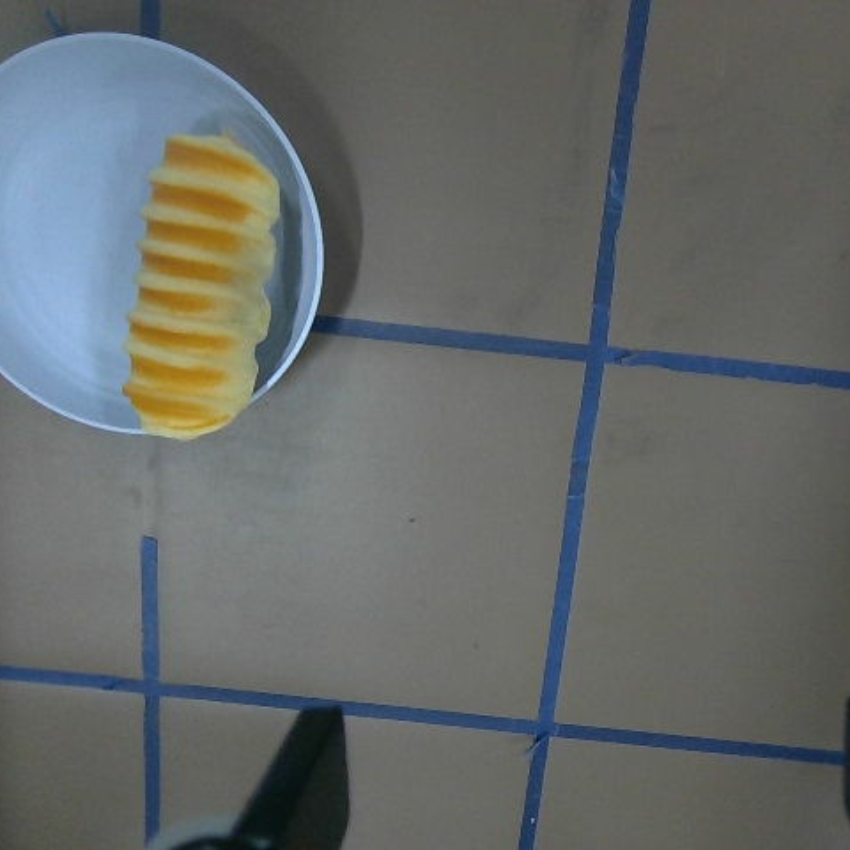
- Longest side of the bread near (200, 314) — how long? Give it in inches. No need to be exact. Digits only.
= 6
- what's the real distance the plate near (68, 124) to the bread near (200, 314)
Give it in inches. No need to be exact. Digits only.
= 5
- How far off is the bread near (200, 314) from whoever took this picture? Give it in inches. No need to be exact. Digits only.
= 16
